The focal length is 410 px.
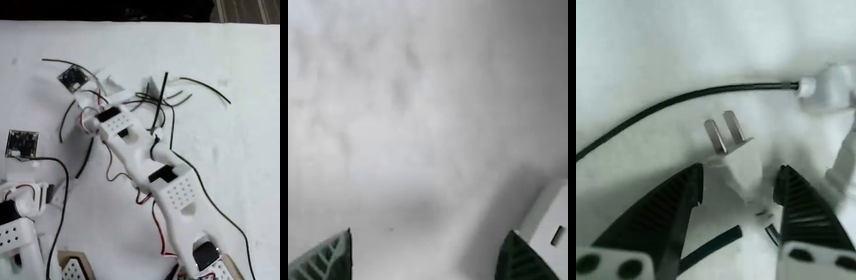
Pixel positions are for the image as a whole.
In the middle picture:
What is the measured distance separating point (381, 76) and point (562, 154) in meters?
0.073

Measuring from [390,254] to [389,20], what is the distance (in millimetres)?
91

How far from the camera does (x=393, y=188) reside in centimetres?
15.7

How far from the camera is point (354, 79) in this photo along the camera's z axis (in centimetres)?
16.3

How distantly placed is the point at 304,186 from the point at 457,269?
2.69 inches

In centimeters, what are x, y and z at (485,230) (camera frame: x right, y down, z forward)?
(2.1, 3.4, 15.4)

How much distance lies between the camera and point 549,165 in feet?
0.508

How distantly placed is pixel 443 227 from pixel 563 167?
0.048 m

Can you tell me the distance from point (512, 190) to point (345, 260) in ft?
0.230

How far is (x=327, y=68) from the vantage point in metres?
0.164

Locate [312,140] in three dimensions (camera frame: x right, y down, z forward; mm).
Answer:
(-46, 0, 161)

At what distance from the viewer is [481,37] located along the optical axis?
161 millimetres

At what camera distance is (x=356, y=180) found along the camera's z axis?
0.158 metres

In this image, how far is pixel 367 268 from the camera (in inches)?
6.09

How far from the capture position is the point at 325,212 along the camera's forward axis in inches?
6.21

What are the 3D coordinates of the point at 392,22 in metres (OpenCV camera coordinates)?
(-0.014, -0.046, 0.164)

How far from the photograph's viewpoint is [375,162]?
0.159 m

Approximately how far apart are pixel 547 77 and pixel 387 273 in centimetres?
9.5
